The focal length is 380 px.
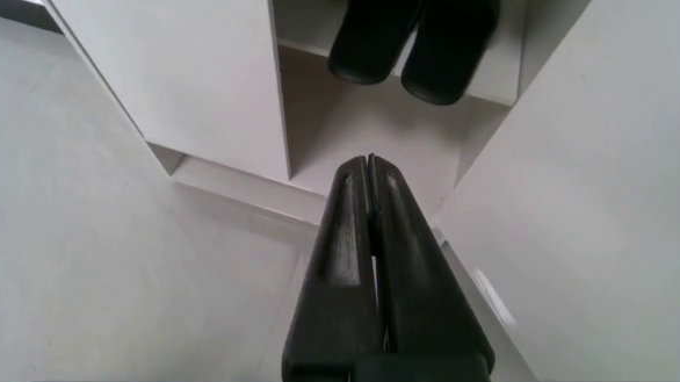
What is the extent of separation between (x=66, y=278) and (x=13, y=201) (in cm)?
22.2

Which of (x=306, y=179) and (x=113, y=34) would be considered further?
(x=306, y=179)

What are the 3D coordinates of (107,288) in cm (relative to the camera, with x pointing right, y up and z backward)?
(-41.1, -17.2, -66.8)

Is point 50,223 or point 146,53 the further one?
point 50,223

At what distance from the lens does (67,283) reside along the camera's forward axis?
67.0 cm

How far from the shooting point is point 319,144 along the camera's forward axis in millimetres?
691

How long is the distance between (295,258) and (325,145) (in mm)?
216

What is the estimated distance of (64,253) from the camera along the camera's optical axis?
69.7cm

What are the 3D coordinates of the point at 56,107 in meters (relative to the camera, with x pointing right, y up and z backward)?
(-0.658, 0.194, -0.875)

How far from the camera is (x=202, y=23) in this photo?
438mm

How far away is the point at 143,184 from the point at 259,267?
1.020 feet

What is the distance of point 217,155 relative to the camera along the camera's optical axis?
70.9 centimetres

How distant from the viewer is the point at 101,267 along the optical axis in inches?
27.07

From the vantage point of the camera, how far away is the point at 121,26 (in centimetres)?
48.5

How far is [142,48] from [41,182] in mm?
469

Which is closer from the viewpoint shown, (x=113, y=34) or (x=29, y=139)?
(x=113, y=34)

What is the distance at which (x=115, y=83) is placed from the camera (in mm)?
603

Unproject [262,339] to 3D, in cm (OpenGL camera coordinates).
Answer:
(-13.0, -24.8, -63.7)

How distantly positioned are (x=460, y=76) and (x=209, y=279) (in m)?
0.535

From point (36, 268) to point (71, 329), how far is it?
0.140 m

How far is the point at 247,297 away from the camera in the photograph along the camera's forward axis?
0.671m
